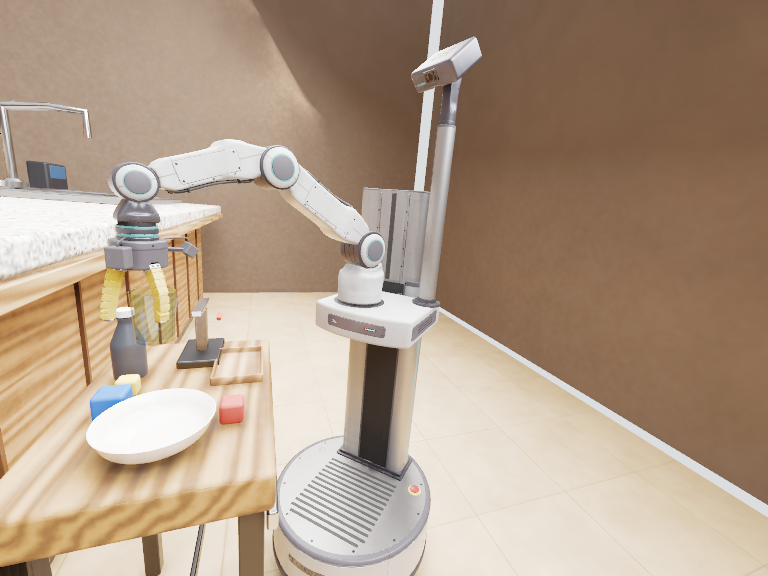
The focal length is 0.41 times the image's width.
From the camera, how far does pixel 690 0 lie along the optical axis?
1937 millimetres

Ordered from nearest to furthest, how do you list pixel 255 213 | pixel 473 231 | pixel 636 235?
pixel 636 235 < pixel 473 231 < pixel 255 213

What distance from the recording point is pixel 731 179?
1.766 m

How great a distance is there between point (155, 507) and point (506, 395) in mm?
2358

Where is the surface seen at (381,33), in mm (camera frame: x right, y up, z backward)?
(-32, 3284, -4326)

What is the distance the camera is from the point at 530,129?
3.091 metres

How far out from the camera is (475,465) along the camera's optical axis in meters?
1.735

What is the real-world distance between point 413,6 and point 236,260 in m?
4.046

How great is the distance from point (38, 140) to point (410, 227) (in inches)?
180.76

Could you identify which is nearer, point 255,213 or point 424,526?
point 424,526

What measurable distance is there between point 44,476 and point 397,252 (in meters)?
0.936

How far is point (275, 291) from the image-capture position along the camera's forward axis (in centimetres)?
466.7

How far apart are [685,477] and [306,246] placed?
423.9 cm

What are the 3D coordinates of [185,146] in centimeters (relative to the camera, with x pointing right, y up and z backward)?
(-232.3, 165.6, -392.3)

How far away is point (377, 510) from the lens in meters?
1.142

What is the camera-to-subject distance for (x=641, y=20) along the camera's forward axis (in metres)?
2.188

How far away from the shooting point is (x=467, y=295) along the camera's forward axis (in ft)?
13.231

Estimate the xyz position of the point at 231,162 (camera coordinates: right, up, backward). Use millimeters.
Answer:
(-300, 247, -659)

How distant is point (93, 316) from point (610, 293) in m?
2.981

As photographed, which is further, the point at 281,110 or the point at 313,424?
the point at 281,110

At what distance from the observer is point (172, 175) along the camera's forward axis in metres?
0.601

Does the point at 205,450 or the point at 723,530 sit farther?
the point at 723,530

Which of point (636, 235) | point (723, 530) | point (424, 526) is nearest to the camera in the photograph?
point (424, 526)
